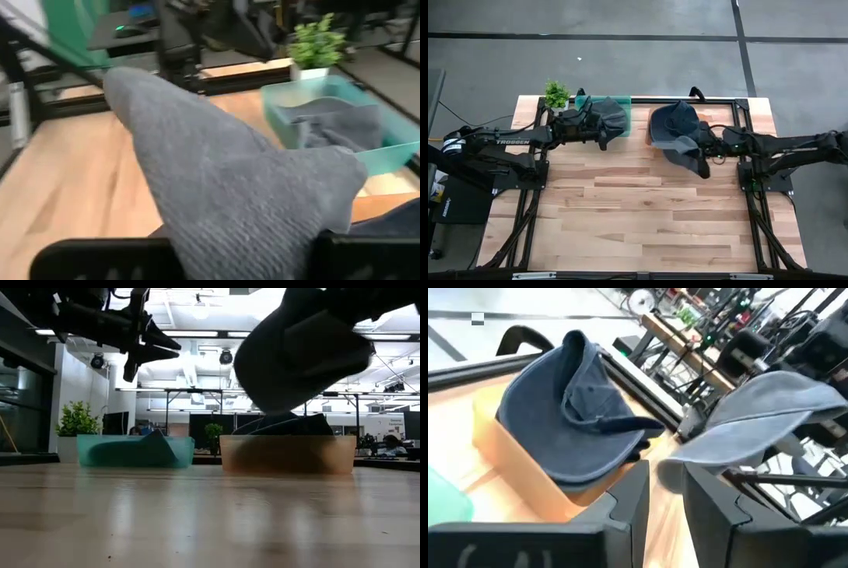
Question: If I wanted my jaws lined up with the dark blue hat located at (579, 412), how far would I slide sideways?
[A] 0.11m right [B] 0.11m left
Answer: [B] 0.11m left

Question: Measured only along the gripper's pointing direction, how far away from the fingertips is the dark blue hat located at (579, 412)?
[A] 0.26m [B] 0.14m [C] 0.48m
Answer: [A] 0.26m

